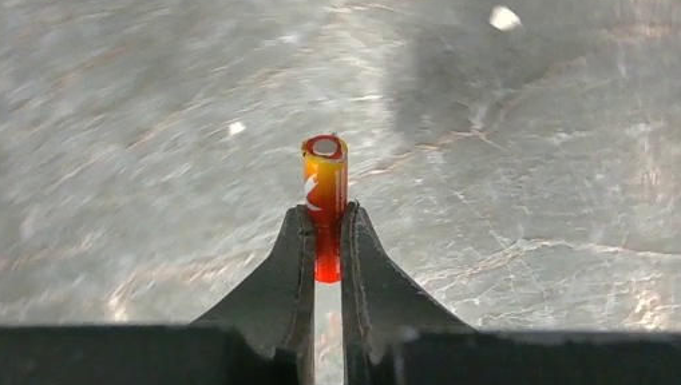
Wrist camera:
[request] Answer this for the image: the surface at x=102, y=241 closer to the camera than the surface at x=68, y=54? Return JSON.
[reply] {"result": false}
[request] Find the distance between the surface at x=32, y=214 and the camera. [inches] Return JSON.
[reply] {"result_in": 10.2}
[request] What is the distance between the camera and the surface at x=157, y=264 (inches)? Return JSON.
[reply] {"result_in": 9.9}
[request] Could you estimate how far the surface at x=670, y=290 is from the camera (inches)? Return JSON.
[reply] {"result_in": 7.5}
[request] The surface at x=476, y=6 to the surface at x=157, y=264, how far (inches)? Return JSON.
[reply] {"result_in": 6.7}
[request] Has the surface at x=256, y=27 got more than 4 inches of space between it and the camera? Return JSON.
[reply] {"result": true}
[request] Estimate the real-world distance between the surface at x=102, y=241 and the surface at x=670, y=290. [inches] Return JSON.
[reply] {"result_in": 8.7}
